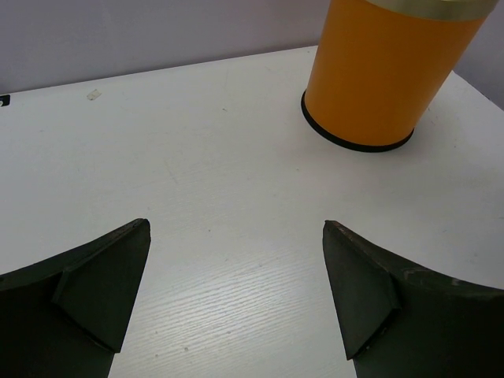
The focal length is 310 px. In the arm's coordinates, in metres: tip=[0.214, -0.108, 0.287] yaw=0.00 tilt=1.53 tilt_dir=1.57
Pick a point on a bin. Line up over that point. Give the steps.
Bin: pixel (386, 71)
Going straight down, the gripper lands at: (221, 343)
Offset right in the image ≈ 0.217 m
Offset up in the image ≈ 0.335 m
Image right, in the arm's axes = (cos(yaw), sin(yaw)) = (cos(0.00), sin(0.00)) = (1.000, 0.000)
Image up, in the arm's axes = (-sin(yaw), cos(yaw)) = (0.000, 1.000)
Move = offset right * image right + offset up * image up = 0.217 * (1.000, 0.000) + 0.335 * (0.000, 1.000) = (0.217, 0.335) m
New position = tip + move = (0.214, -0.108) + (0.217, 0.335) = (0.431, 0.227) m
Distance to move = sqrt(0.217^2 + 0.335^2) = 0.399 m
Lined up before moving (within 0.02 m)? 0.399 >= 0.02, so no
